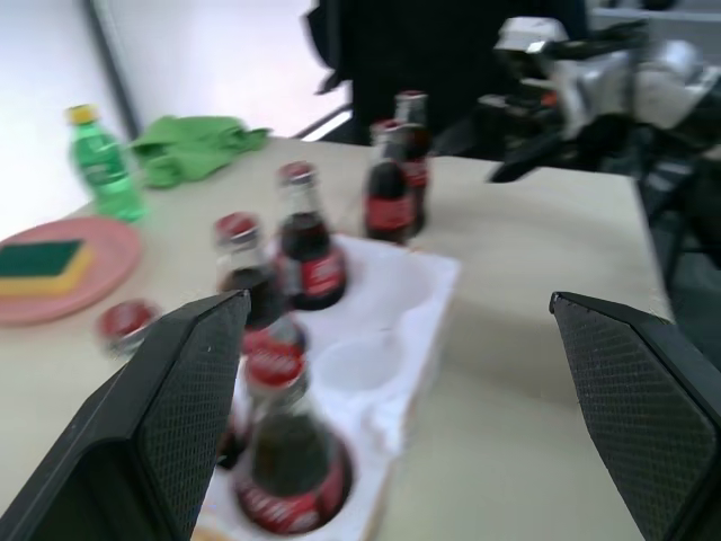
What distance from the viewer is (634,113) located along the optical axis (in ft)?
1.13

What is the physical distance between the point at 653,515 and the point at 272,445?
0.553ft

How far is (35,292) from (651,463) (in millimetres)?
615

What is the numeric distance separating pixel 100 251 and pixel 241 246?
0.40m

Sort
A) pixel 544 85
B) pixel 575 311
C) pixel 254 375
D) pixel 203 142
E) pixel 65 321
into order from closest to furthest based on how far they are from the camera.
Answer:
pixel 575 311 < pixel 254 375 < pixel 544 85 < pixel 65 321 < pixel 203 142

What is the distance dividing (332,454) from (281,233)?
192mm

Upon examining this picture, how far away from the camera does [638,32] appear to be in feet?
1.11

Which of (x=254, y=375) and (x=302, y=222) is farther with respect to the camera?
(x=302, y=222)

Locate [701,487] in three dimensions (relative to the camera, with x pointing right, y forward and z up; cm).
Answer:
(4.6, 6.0, -2.9)

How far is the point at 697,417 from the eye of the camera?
0.195 ft

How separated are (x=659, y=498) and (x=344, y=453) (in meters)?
0.21

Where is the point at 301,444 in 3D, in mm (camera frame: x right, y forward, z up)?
(-28, 212, -81)

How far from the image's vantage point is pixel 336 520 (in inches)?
8.97

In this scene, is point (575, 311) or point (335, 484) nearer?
point (575, 311)

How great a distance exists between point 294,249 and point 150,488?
310mm

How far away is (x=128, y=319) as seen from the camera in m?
0.22

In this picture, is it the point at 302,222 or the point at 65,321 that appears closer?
the point at 302,222

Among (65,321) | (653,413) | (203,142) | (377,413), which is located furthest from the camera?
(203,142)

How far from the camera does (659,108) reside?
1.109ft

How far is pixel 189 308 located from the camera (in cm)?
8.5

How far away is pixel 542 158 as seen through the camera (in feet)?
1.18

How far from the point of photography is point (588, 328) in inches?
3.44

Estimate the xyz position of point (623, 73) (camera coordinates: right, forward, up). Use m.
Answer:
(0.200, 0.334, 0.151)
